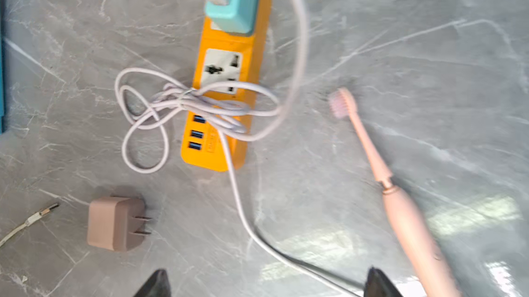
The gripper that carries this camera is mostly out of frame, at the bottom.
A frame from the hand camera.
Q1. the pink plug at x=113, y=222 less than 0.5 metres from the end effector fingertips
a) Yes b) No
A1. a

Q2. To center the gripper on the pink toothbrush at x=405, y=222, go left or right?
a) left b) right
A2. b

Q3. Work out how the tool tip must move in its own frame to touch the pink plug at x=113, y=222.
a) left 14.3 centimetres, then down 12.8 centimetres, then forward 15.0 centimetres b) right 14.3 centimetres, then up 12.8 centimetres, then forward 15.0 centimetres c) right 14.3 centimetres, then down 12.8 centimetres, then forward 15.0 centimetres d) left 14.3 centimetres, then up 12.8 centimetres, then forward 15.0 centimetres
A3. a

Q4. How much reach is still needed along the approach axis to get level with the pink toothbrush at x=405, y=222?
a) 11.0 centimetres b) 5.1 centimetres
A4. a

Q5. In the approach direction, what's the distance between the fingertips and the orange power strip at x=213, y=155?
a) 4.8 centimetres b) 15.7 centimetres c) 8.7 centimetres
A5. b

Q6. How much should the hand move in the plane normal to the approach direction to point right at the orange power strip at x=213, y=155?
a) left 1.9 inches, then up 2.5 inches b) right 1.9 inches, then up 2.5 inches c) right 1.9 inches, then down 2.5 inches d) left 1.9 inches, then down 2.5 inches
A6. d

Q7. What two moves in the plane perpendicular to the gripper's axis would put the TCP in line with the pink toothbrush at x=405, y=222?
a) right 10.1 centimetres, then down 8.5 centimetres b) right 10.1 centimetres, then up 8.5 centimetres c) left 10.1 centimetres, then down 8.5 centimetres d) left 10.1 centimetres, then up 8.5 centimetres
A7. a

